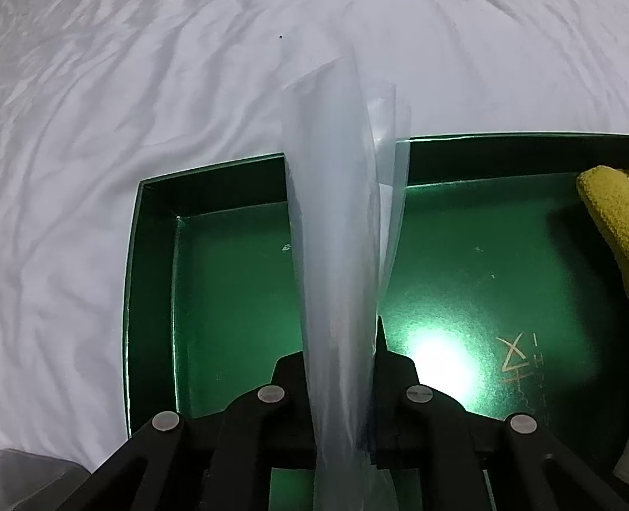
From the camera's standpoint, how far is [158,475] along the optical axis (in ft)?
0.163

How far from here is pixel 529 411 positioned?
108mm

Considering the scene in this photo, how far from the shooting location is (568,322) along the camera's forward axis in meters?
0.118

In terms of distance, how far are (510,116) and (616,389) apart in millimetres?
150

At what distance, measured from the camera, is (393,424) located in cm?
6.9

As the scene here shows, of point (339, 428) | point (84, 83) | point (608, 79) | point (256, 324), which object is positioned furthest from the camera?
point (84, 83)

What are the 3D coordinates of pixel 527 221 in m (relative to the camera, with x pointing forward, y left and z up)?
(0.134, -0.096, 0.015)

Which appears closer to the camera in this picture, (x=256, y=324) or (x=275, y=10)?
(x=256, y=324)

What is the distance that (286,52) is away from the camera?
0.586 ft

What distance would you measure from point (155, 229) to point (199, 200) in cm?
2.3

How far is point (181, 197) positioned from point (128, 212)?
0.111ft

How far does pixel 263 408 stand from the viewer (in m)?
0.072

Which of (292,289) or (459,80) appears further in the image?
(459,80)

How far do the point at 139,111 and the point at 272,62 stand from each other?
8.5 cm

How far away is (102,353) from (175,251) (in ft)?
0.192

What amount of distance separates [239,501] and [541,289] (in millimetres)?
138

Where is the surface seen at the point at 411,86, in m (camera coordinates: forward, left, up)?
(0.161, -0.050, 0.090)

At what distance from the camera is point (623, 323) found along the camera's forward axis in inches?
4.45

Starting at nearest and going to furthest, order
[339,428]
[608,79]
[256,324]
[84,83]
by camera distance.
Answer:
[339,428]
[256,324]
[608,79]
[84,83]

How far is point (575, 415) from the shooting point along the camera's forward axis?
0.341 ft

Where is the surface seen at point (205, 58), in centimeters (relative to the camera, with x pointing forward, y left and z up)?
(18.5, 7.1, 12.3)

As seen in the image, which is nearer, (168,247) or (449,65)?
(168,247)

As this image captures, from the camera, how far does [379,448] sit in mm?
62
